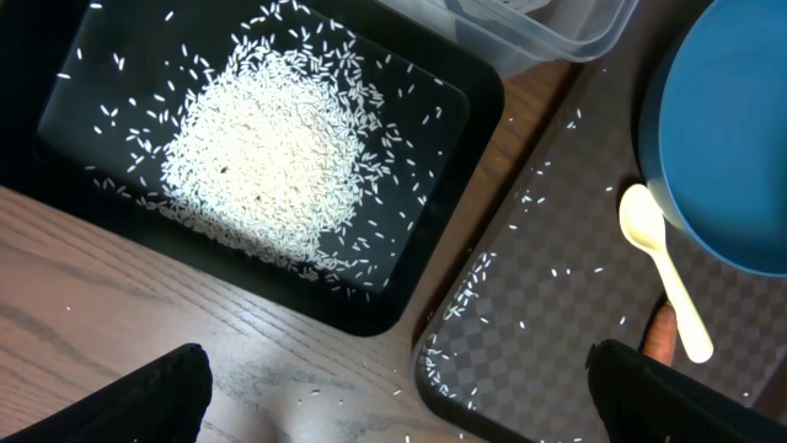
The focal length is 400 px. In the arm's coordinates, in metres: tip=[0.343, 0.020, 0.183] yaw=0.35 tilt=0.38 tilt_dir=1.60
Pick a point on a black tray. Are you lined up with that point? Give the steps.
Black tray: pixel (42, 172)
Spot straight below the gripper: (360, 243)
Error right in the image ≈ -0.200 m
Error up in the image ≈ 0.046 m
Image right, in the arm's axes = (cos(yaw), sin(yaw)) = (cos(0.35), sin(0.35)) = (0.939, 0.343)
Image up, in the arm's axes = (-sin(yaw), cos(yaw)) = (-0.343, 0.939)
Move = error right × image right + error up × image up = -0.200 × (0.939, 0.343) + 0.046 × (-0.343, 0.939) = (-0.204, -0.025) m
Goal = tip + move = (0.343, 0.020) + (-0.204, -0.025) = (0.139, -0.005) m
Length of the move = √((-0.204)² + (-0.025)²) = 0.206 m
Lined up (within 0.02 m)? 0.206 ≥ 0.02, so no
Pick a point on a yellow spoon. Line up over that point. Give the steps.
Yellow spoon: pixel (643, 228)
Spot straight below the gripper: (360, 243)
Error right in the image ≈ 0.207 m
Error up in the image ≈ 0.013 m
Image right, in the arm's axes = (cos(yaw), sin(yaw)) = (cos(0.35), sin(0.35)) = (0.939, 0.343)
Image up, in the arm's axes = (-sin(yaw), cos(yaw)) = (-0.343, 0.939)
Move = error right × image right + error up × image up = 0.207 × (0.939, 0.343) + 0.013 × (-0.343, 0.939) = (0.190, 0.083) m
Goal = tip + move = (0.343, 0.020) + (0.190, 0.083) = (0.533, 0.103) m
Length of the move = √(0.190² + 0.083²) = 0.207 m
Already lined up (within 0.02 m)? 0.207 ≥ 0.02, so no
